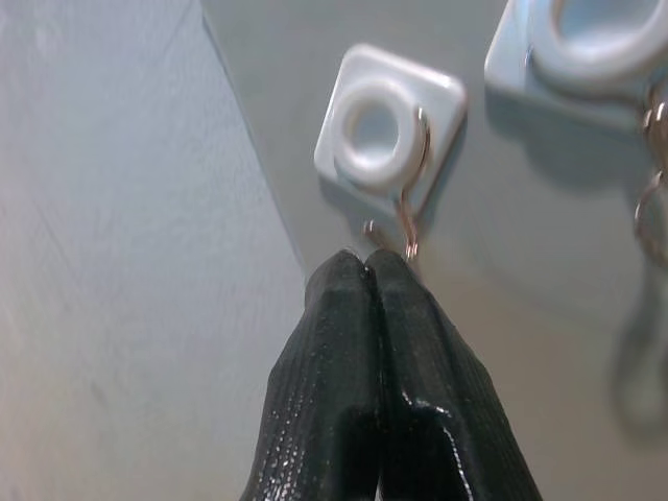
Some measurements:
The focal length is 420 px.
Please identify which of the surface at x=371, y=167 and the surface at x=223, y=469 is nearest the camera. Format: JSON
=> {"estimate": "surface at x=371, y=167"}
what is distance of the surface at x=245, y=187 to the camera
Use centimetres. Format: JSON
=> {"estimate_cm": 18.1}
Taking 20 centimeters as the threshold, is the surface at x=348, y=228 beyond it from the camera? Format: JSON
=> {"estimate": false}
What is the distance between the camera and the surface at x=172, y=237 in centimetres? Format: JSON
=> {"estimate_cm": 22.5}
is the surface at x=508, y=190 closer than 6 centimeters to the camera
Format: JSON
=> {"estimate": false}
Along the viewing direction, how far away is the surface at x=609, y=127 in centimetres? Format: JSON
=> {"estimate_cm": 9.3}
